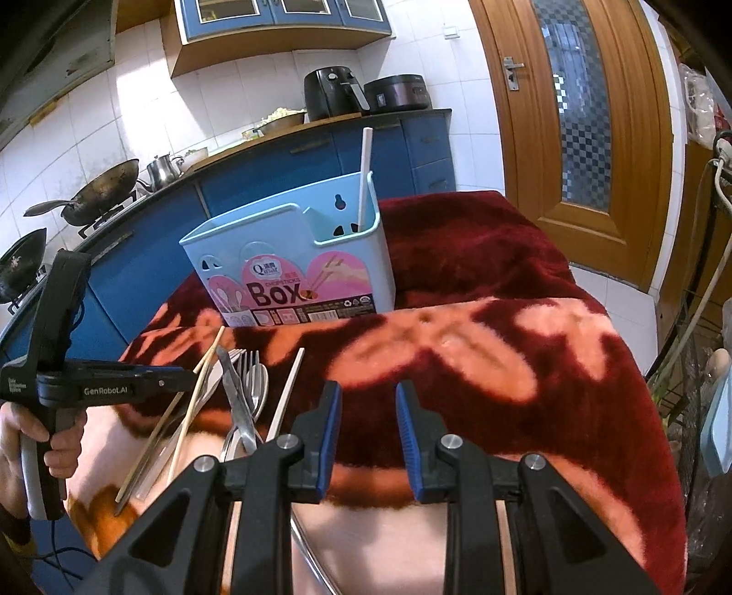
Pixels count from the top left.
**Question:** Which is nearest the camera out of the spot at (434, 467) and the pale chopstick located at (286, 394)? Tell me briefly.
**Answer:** It looks like the spot at (434, 467) is nearer.

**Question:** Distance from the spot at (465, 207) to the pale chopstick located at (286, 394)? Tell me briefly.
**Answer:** Approximately 35.5 centimetres.

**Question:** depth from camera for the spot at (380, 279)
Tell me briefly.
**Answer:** I'd estimate 22.8 centimetres.

